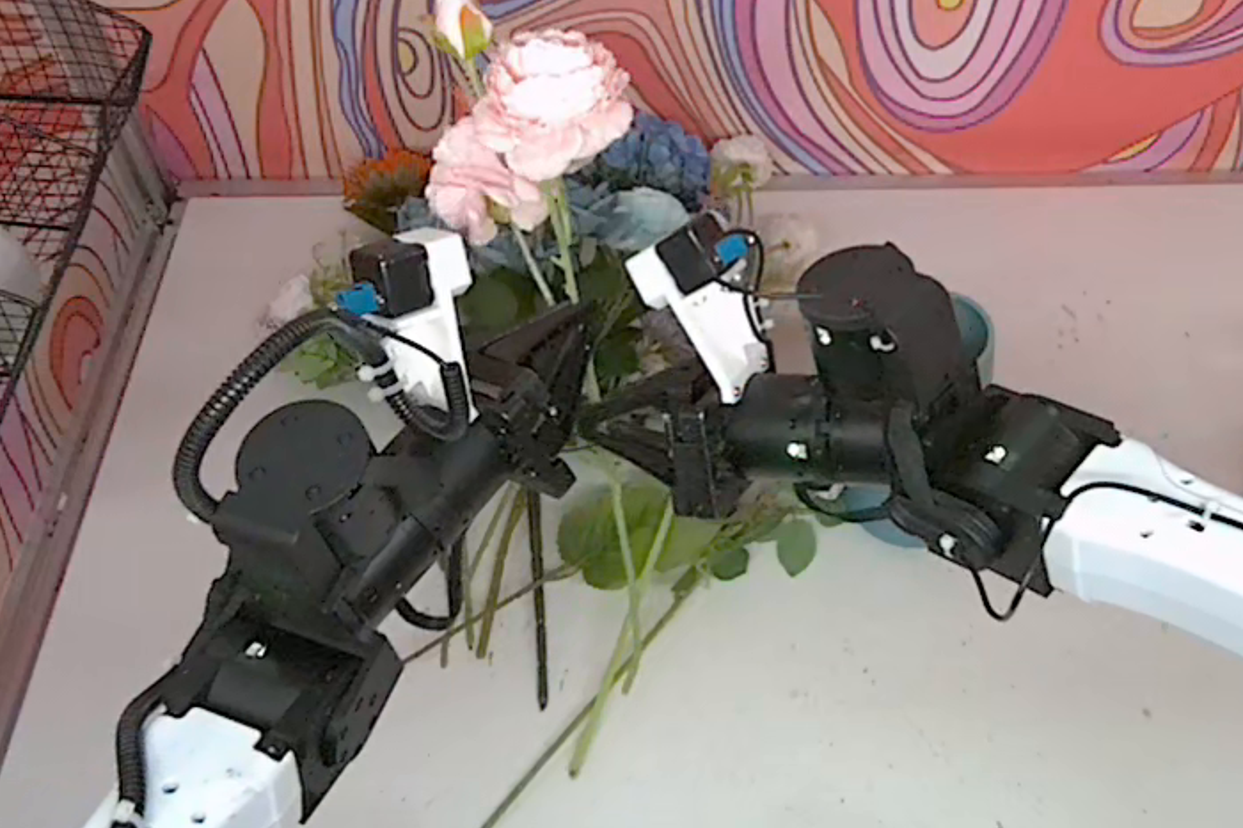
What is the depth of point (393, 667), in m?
0.600
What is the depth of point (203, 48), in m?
1.157
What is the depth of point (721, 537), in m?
0.947
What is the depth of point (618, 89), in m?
0.636
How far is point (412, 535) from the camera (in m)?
0.617
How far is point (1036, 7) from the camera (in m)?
1.153
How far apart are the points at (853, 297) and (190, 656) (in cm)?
34.3
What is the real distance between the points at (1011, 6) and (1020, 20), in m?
0.018
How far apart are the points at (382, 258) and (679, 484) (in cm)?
19.3
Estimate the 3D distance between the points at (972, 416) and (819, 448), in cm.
7.7
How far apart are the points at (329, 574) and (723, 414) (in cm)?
21.2
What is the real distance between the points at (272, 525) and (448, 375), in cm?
9.7
